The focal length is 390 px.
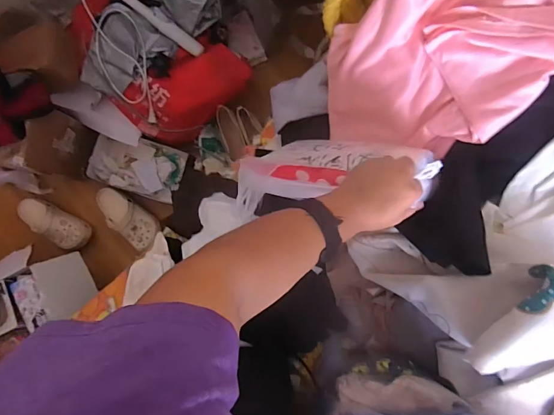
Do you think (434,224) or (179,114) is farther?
(179,114)

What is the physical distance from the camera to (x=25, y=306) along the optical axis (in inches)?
40.67

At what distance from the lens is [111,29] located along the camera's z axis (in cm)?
104.4

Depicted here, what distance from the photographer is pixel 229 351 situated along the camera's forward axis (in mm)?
242

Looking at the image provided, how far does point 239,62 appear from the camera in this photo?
1094mm

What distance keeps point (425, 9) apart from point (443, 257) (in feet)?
1.058

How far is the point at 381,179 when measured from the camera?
0.434m

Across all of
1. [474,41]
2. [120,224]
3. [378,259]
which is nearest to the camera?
[474,41]

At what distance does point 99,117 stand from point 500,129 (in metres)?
1.042

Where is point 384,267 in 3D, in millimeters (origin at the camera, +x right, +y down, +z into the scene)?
(165, 93, 585)

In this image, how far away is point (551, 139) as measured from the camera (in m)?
0.491

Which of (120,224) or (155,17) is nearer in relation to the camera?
(155,17)

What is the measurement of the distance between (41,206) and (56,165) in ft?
0.566

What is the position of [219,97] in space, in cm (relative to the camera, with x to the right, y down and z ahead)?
(-16.1, -31.1, 112.4)

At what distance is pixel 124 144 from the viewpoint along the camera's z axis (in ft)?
3.938

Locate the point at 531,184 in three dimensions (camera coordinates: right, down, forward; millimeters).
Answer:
(343, -30, 512)

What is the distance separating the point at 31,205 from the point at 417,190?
116.7cm

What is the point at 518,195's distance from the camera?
1.712 ft

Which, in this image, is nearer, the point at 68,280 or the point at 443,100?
the point at 443,100

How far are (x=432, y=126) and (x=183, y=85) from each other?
758 mm

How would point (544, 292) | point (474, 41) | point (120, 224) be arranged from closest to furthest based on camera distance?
point (544, 292)
point (474, 41)
point (120, 224)

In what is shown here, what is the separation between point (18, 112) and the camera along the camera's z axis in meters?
1.040

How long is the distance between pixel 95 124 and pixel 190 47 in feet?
1.190
